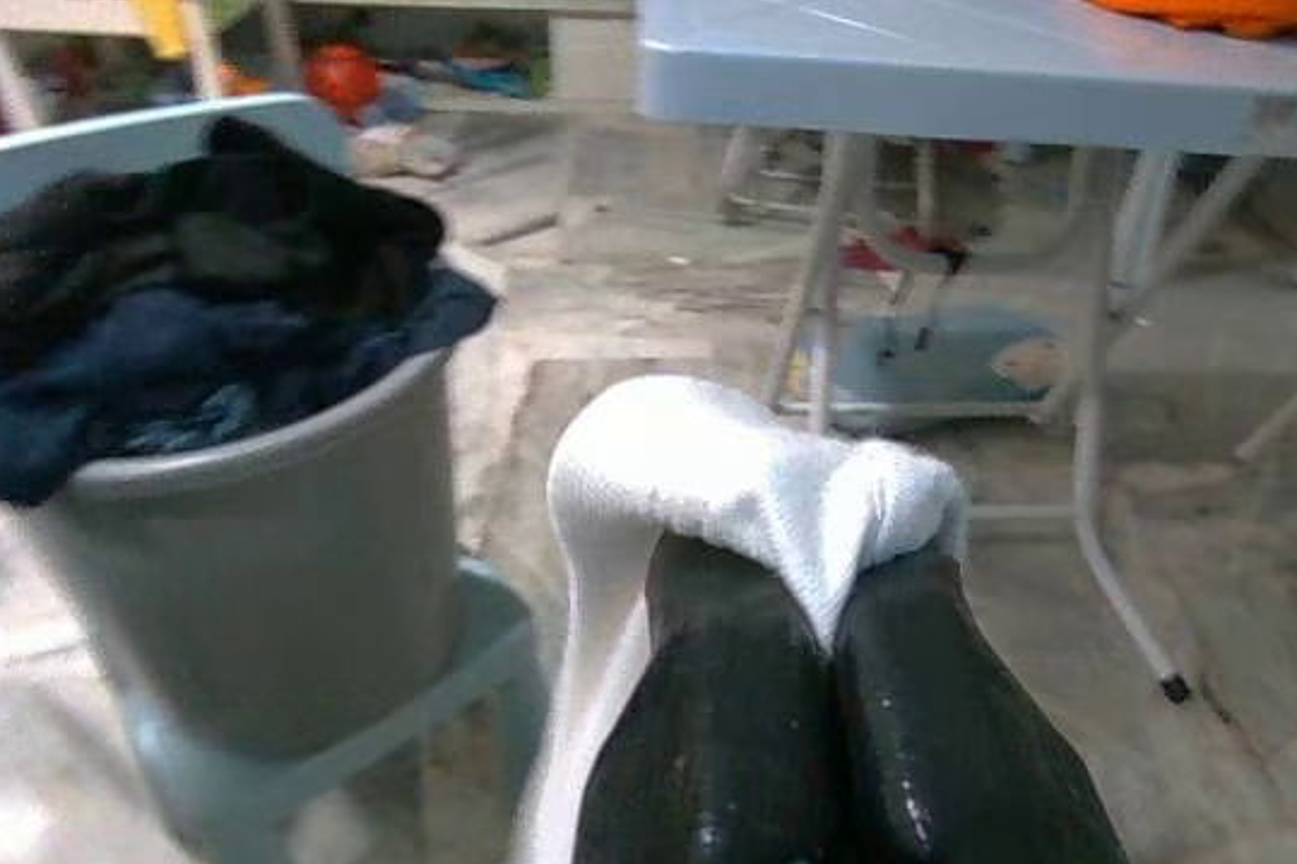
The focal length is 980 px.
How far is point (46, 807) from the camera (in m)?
0.955
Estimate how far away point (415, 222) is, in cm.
64.8
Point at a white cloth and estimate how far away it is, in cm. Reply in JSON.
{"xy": [682, 456], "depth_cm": 8.8}
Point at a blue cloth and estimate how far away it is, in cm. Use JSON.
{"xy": [179, 371], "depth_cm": 50.6}
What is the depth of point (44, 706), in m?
1.040
